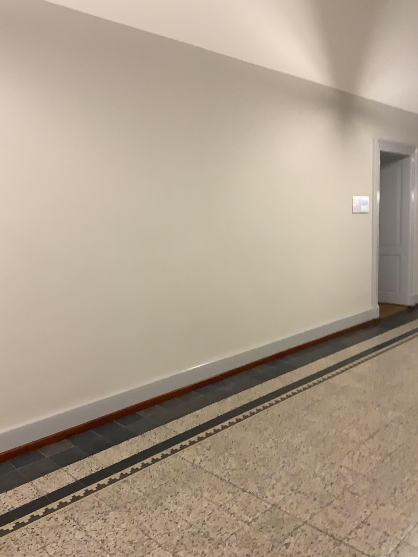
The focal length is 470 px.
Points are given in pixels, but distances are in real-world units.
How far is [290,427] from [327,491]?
2.62 feet

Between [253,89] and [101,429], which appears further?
[253,89]

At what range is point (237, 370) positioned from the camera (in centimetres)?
471

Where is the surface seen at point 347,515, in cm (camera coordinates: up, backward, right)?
(-122, -241, 71)

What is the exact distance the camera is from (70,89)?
324 centimetres

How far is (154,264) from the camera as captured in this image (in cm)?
388

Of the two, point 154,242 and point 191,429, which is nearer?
point 191,429

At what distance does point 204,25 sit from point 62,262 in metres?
2.46

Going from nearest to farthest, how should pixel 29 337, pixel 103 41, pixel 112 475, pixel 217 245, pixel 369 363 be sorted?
pixel 112 475 < pixel 29 337 < pixel 103 41 < pixel 217 245 < pixel 369 363

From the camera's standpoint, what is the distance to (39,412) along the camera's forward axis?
325 centimetres

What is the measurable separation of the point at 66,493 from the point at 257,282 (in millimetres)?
2761

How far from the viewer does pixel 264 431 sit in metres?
3.35

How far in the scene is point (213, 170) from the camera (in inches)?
168

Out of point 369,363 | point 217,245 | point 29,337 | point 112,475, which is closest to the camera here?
point 112,475

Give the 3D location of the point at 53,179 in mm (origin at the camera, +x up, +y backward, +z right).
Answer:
(683, -3196, -1072)

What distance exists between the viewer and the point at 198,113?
13.5ft

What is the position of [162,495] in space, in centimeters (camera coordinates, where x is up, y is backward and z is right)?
(-121, -262, -26)

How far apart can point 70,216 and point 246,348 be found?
2281 millimetres

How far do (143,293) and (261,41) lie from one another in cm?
280

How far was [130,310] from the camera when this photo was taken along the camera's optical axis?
3.74m

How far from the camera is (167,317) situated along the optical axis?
13.2 ft

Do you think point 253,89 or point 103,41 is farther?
point 253,89

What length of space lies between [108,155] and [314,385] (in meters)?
2.66
